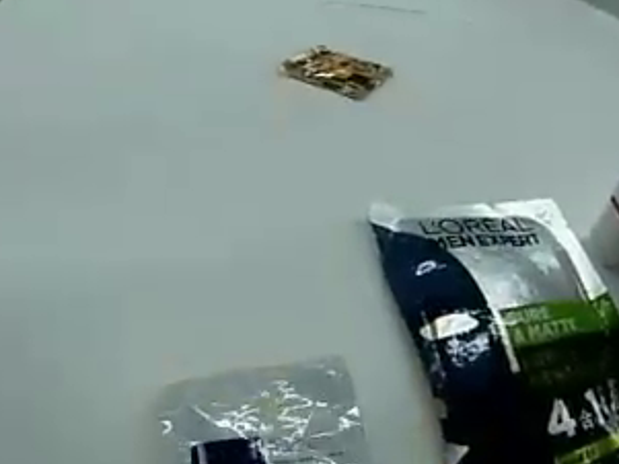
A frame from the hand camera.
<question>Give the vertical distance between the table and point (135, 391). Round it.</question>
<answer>It's 0 inches up.</answer>
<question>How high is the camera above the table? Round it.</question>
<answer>The camera is at 5 inches.</answer>
